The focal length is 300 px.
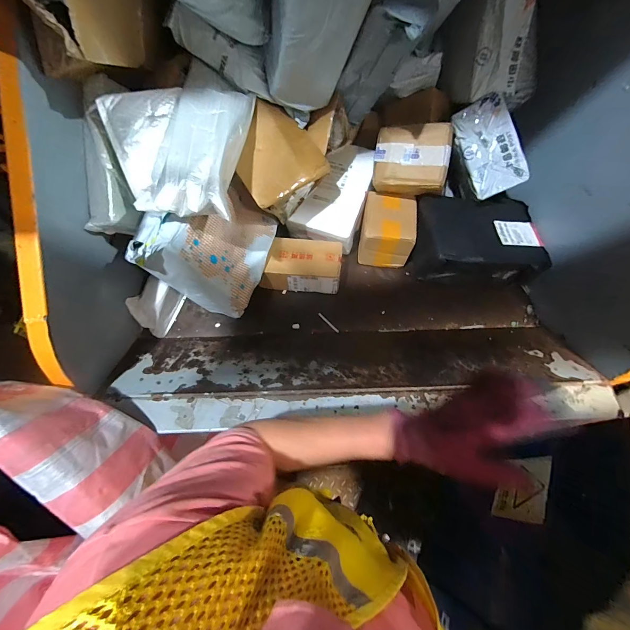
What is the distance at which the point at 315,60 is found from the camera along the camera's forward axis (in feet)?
1.69

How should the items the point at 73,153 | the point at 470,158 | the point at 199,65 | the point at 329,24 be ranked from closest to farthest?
the point at 329,24 < the point at 73,153 < the point at 199,65 < the point at 470,158

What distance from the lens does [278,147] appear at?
2.009ft

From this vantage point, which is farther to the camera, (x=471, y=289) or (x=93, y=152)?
(x=471, y=289)

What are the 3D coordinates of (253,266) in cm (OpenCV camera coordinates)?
(-14.0, -10.9, 68.2)

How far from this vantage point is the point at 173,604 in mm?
159

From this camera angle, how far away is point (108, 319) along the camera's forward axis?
71.0 centimetres

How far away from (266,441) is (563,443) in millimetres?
685

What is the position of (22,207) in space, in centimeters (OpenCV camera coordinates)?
(-43.3, -15.9, 44.2)

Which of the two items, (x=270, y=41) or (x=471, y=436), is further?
(x=270, y=41)

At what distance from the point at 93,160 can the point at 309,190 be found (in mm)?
411

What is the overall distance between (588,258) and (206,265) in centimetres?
79.5

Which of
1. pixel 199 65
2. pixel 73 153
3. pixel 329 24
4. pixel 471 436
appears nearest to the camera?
pixel 471 436

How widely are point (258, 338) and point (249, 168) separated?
0.37 m

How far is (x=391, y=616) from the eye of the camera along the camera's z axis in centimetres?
25.8

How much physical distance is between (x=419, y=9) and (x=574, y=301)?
2.093 ft

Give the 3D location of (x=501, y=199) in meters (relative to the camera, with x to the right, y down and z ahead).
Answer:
(0.491, -0.305, 0.801)

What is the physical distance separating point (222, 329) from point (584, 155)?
2.910ft

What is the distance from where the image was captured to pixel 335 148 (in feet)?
2.26

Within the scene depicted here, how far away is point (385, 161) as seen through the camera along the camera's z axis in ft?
2.35

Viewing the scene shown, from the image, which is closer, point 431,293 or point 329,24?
point 329,24

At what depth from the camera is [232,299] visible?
2.083 ft

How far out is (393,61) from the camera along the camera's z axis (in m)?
0.56
